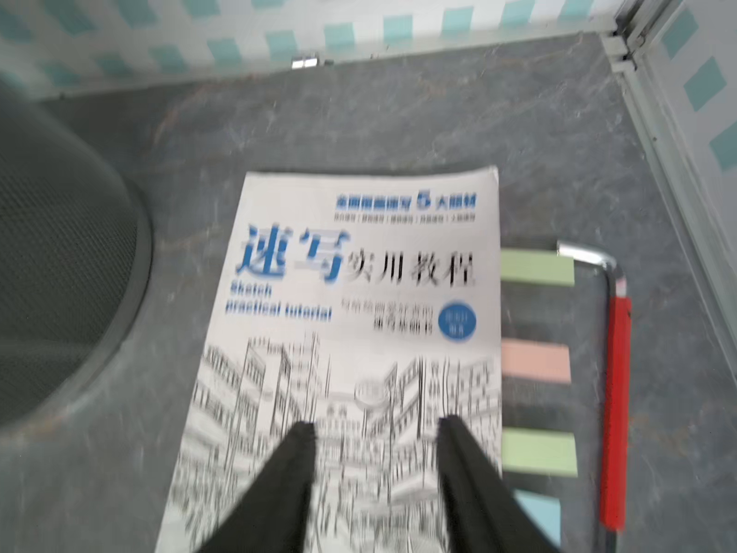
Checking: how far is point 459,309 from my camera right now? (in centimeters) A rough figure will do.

22cm or so.

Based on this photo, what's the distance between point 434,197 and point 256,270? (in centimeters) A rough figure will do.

They're about 15cm apart.

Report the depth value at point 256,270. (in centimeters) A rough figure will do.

24cm, roughly.

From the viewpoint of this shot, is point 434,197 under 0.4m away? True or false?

true

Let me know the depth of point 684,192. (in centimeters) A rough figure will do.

That's 25cm.

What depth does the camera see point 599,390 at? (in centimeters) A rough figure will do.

It's 20cm away.

